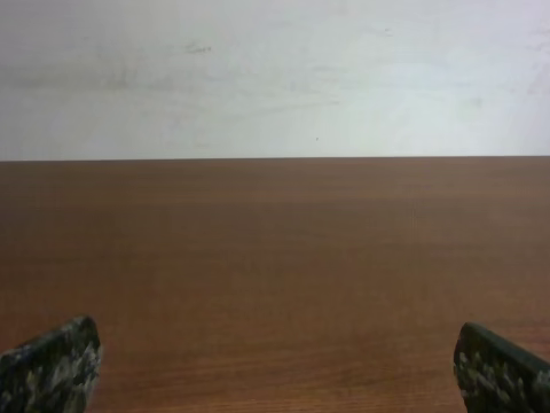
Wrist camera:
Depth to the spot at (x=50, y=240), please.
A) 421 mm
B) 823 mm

A

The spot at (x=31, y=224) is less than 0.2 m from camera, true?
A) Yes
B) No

B

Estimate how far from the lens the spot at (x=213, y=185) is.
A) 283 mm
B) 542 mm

B

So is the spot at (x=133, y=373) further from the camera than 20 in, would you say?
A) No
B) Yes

A

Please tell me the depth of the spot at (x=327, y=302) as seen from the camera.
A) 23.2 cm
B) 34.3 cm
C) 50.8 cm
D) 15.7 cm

B

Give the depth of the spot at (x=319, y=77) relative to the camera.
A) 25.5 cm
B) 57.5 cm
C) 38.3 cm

B

